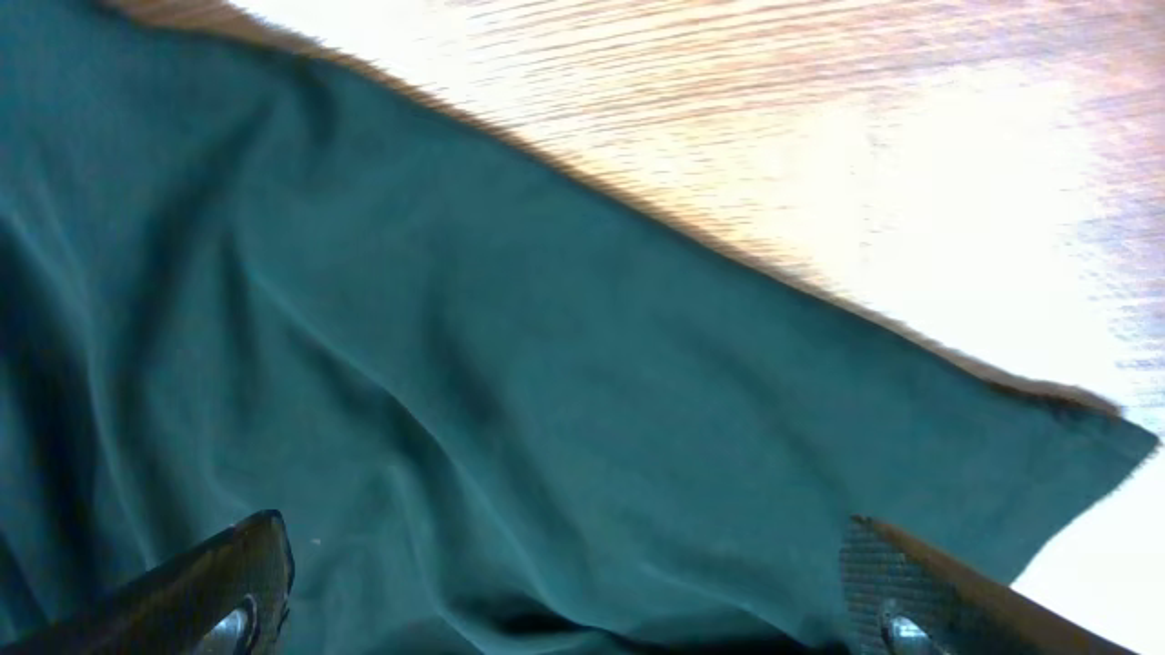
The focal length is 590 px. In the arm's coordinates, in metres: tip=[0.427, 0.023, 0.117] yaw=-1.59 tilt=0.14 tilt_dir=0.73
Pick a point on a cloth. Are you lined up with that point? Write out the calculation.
Cloth: pixel (350, 328)
Going straight down, the gripper lands at: (612, 310)
Error right in the image ~ -0.103 m
Error up in the image ~ -0.012 m
Image right, in the arm's axes = (cos(yaw), sin(yaw)) = (cos(-1.59), sin(-1.59)) = (-0.019, -1.000)
Image up, in the arm's axes = (-sin(yaw), cos(yaw)) = (1.000, -0.019)
Move = error right * image right + error up * image up = -0.103 * (-0.019, -1.000) + (-0.012) * (1.000, -0.019) = (-0.010, 0.103) m
New position = tip + move = (0.427, 0.023) + (-0.010, 0.103) = (0.417, 0.126) m
Length of the move = sqrt((-0.010)**2 + 0.103**2) = 0.103 m
Lined up (within 0.02 m)? 0.103 >= 0.02, so no
